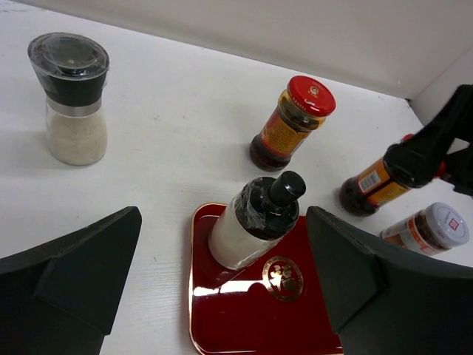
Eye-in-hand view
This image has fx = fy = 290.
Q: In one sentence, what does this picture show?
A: It shows a gripper's view of a black-topped bottle on a red tray, with other jars and bottles around it on a white table.
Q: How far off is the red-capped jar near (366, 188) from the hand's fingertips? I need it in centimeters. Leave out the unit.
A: 34.5
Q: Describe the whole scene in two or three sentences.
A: Several jars and bottles stand on a white table, seen from above between two dark gripper fingers. A black-topped bottle with pale contents stands on a red tray between the fingers, and a similar one stands off to the left. On the right there are containers with dark contents and orange labels, another jar, and part of a black robotic-looking device.
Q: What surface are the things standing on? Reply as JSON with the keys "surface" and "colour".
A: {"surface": "table", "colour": "white"}
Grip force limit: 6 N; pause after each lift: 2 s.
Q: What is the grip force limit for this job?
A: The grip force limit is 6 N.
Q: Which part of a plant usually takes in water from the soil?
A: The roots usually take in water from the soil.
